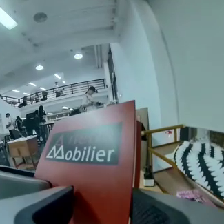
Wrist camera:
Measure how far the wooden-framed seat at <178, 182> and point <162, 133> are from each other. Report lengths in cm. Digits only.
63
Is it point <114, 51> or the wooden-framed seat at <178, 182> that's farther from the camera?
point <114, 51>
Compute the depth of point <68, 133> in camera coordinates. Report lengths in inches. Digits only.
5
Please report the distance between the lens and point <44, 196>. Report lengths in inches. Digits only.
2
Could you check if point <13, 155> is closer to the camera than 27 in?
nope
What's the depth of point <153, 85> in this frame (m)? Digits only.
1.17
